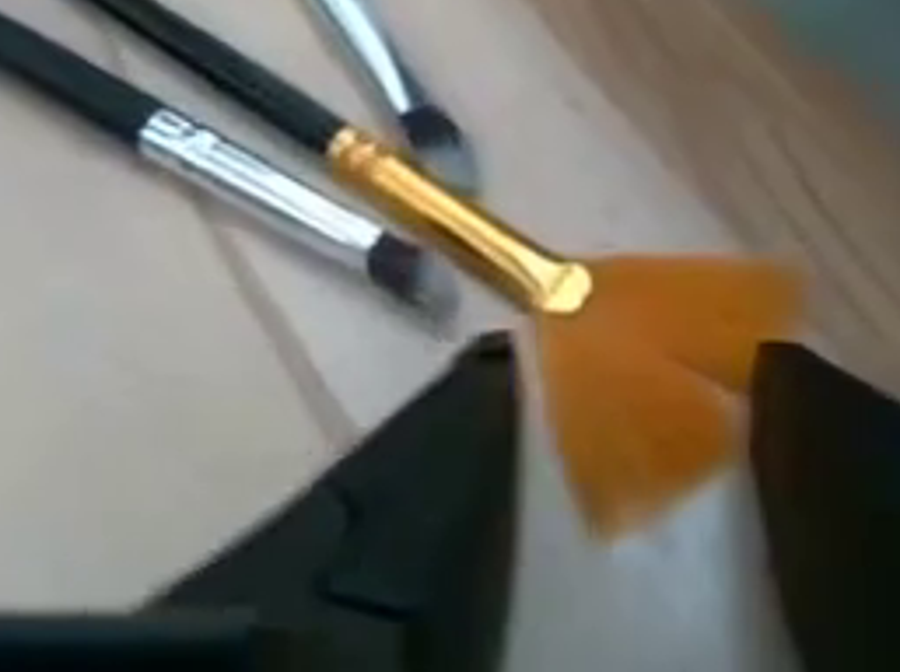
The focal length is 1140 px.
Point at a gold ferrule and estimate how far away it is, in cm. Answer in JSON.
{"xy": [541, 278], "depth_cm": 11.5}
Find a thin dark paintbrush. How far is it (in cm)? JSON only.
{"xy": [173, 141], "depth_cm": 12.4}
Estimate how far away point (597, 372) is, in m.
0.111
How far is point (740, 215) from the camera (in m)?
0.120
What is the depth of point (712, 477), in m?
0.106
